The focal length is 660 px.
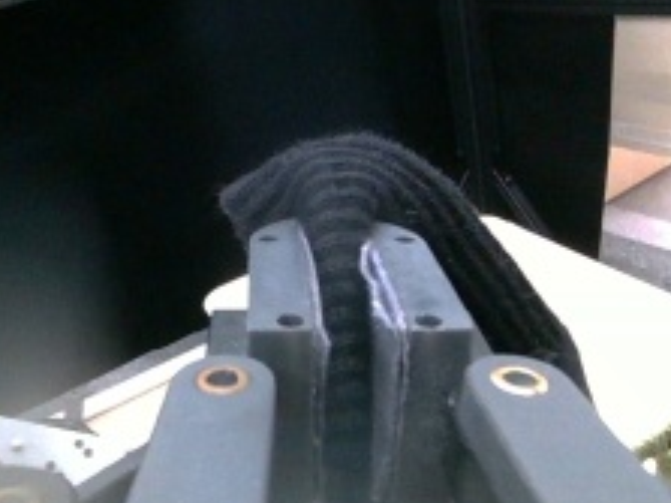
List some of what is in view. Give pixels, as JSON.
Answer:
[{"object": "sock", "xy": [341, 200]}]

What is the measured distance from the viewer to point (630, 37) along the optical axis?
1686 millimetres

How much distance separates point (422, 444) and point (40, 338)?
1487 millimetres

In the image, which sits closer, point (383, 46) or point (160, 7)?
point (160, 7)

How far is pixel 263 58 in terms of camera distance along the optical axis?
1.443 m

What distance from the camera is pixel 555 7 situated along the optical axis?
1.355 meters

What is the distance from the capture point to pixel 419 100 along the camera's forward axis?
1.686 m

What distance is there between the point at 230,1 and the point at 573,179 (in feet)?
2.855

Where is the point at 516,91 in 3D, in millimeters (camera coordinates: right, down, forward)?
(422, -378, 1579)

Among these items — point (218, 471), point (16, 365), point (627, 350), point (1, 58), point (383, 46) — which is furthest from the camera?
point (383, 46)

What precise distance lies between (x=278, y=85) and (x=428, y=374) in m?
1.468

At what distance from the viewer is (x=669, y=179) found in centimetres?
208.2

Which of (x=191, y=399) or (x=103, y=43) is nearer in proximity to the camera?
(x=191, y=399)

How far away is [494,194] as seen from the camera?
1.768 metres

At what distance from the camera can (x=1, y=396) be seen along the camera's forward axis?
1400mm

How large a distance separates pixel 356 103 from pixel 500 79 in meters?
0.348

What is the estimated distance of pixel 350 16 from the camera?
4.979 ft

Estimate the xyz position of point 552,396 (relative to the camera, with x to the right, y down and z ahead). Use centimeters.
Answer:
(2.2, 1.5, 7.0)
